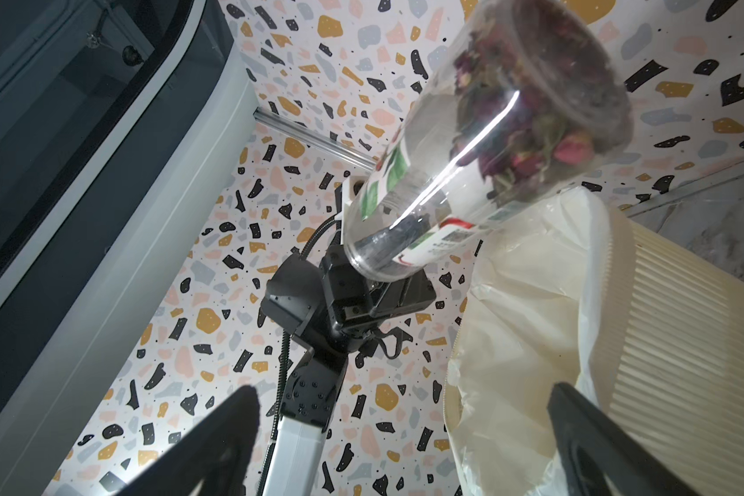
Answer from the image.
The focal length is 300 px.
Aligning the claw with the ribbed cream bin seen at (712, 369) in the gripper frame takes 199 mm right and 73 mm down.
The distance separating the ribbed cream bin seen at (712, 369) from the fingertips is 224 mm.
